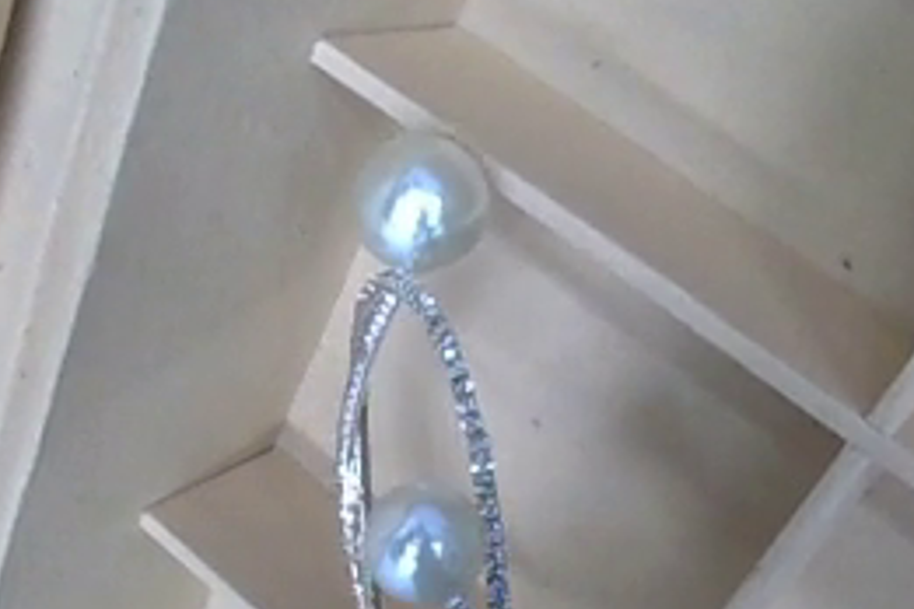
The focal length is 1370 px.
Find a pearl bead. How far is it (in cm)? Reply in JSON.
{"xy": [421, 194], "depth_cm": 14.8}
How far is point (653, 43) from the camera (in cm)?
17.1
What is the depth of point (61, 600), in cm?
20.2
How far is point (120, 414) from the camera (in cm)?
18.1
